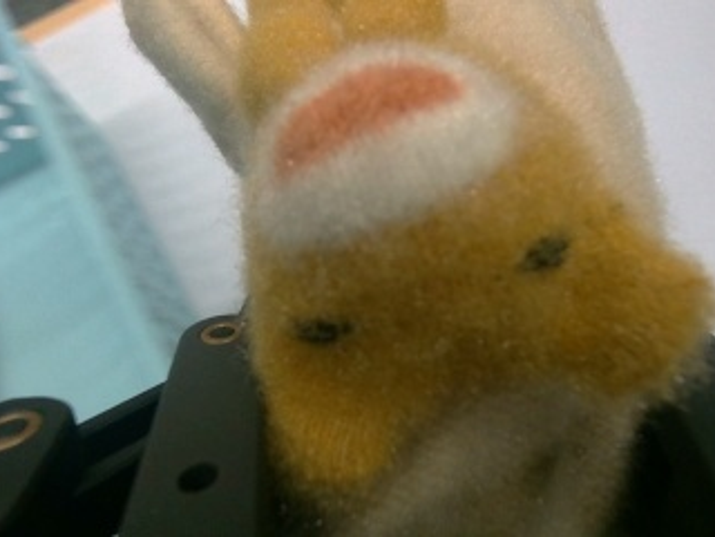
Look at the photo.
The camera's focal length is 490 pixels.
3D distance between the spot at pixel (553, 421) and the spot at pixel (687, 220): 21.4 cm
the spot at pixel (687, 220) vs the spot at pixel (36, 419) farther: the spot at pixel (687, 220)
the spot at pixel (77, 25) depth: 30.3 cm
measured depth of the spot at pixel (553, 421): 5.9 cm
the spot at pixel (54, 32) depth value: 30.3 cm
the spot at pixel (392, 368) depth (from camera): 5.8 cm
